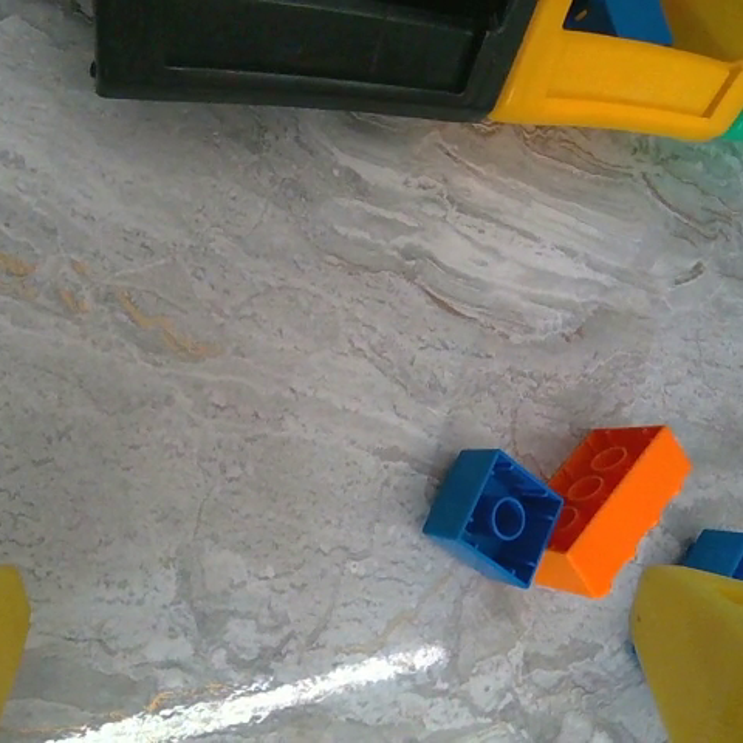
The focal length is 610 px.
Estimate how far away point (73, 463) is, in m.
0.16
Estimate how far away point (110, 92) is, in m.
0.15
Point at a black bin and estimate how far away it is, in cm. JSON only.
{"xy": [403, 58], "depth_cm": 17.2}
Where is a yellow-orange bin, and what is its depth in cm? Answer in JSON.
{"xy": [571, 78], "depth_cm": 19.6}
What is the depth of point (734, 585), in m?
0.08
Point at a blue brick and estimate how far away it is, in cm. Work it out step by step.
Position in the image: (493, 514)
Edge pixels: (440, 491), (548, 536)
Apparent span = sqrt((548 - 440)^2 + (536 - 491)^2) = 117 px
Physical span ≈ 3.6 cm
Distance from the camera = focal length * physical span / apparent span = 610 * 3.6 / 117 = 18.8 cm
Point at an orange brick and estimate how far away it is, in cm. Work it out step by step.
Position in the image: (619, 479)
Edge pixels: (545, 585), (655, 427)
Apparent span = sqrt((655 - 545)^2 + (585 - 427)^2) = 193 px
Physical span ≈ 6.7 cm
Distance from the camera = focal length * physical span / apparent span = 610 * 6.7 / 193 = 21.2 cm
